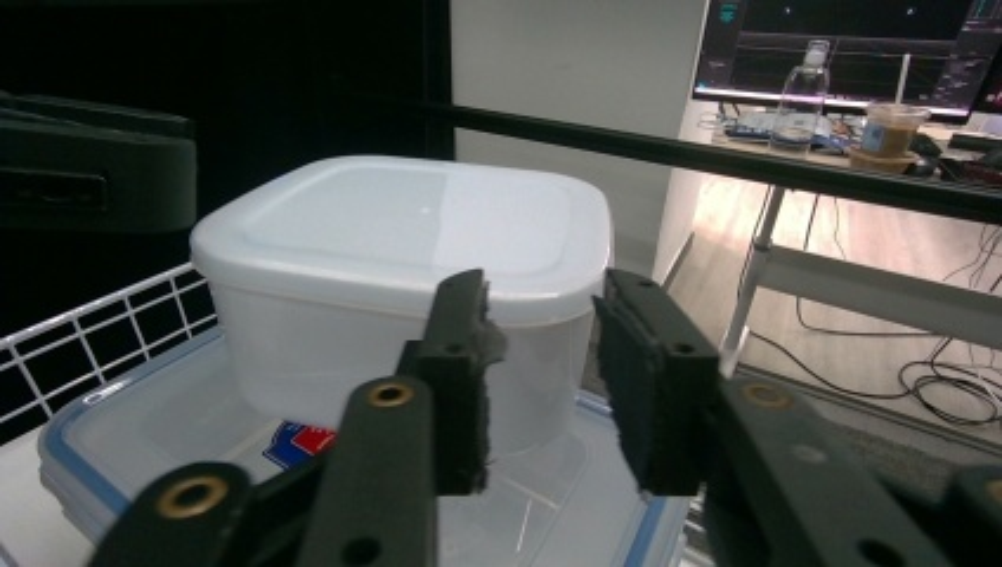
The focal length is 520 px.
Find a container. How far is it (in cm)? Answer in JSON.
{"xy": [896, 121], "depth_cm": 92.0}
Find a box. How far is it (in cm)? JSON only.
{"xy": [324, 253], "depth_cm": 14.4}
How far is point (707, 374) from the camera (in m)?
0.075
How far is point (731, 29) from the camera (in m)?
1.257
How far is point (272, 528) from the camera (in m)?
0.061
